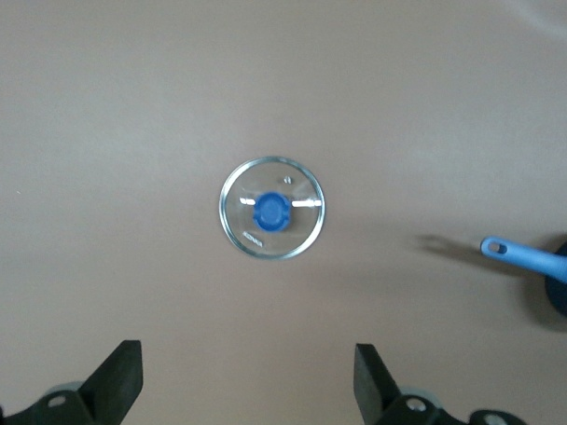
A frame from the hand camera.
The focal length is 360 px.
> Determine the axial distance between the fingertips and the lid at x=273, y=209. Measure in inches.
15.3 inches
> Looking at the image, how far left or right of the fingertips is the lid at x=273, y=209 in inches?
Right: 0.5 inches
